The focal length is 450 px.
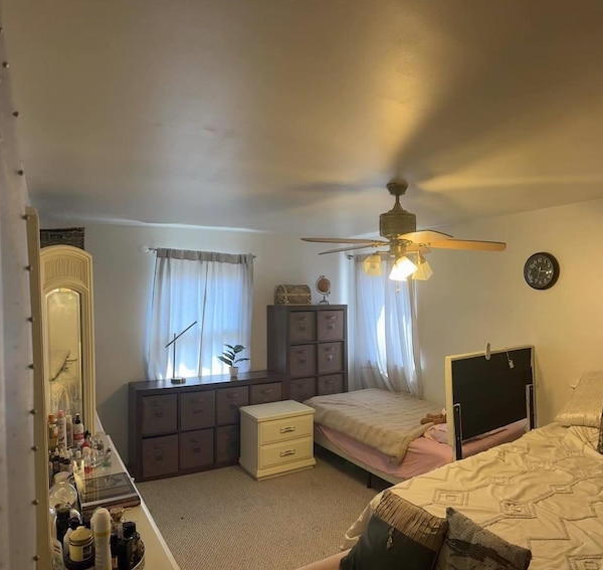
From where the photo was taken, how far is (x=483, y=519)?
75.6 inches

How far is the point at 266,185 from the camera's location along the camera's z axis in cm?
277

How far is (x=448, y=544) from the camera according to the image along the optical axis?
5.24ft

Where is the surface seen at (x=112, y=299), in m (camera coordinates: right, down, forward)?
(-1.75, 0.13, 4.19)

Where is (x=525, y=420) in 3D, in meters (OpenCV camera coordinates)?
(1.76, 1.07, 3.52)

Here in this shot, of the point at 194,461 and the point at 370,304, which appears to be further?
the point at 370,304

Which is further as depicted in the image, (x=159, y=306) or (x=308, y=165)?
(x=159, y=306)

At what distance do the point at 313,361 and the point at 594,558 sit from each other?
335 centimetres

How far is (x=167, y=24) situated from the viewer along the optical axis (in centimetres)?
114

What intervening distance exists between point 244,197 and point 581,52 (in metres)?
2.19

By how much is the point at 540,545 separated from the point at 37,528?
175 cm

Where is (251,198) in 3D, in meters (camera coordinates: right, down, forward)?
(-0.34, -0.60, 3.14)

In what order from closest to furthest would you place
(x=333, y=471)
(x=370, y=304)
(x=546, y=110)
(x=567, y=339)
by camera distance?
(x=546, y=110) → (x=567, y=339) → (x=333, y=471) → (x=370, y=304)

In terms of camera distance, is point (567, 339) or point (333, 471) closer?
point (567, 339)

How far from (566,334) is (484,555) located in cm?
239

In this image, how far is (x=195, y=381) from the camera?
169 inches

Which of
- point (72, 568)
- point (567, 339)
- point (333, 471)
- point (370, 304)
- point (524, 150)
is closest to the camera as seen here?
point (72, 568)

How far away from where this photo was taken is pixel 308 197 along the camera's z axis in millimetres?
3092

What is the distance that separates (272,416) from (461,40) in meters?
3.42

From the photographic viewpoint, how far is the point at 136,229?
4.30 meters

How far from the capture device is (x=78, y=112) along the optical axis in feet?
5.52

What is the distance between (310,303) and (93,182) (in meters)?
2.85

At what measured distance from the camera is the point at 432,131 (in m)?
1.86
